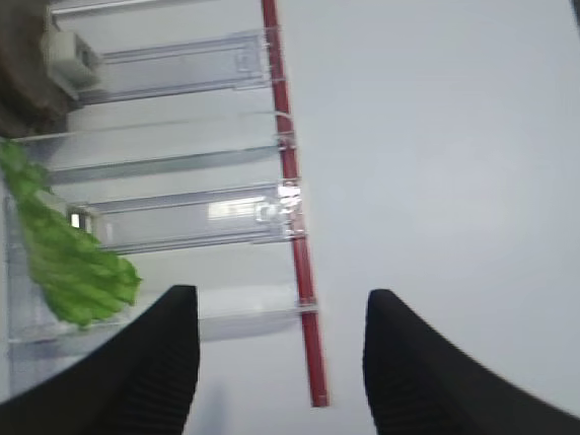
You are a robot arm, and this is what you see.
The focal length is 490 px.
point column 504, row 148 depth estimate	317 millimetres
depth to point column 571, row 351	294 millimetres
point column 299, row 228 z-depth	316 millimetres
